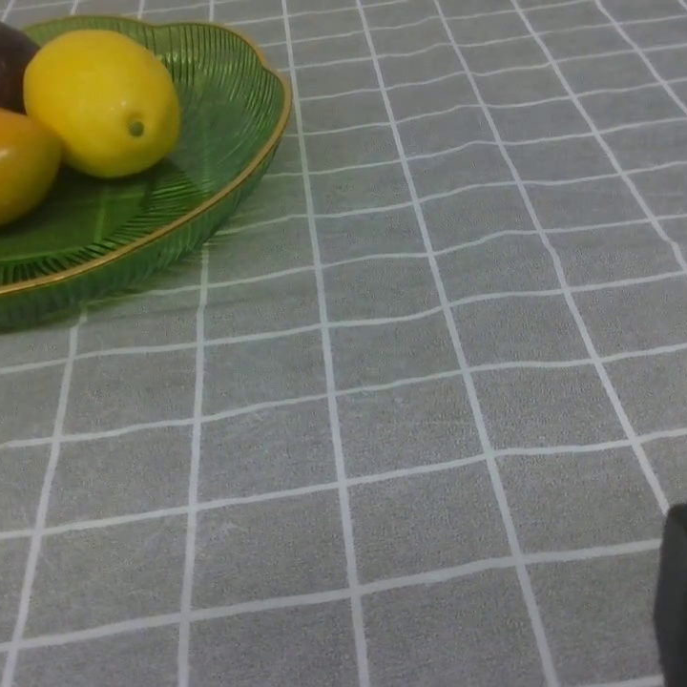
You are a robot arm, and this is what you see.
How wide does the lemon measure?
5.7 centimetres
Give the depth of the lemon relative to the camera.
37.2 centimetres
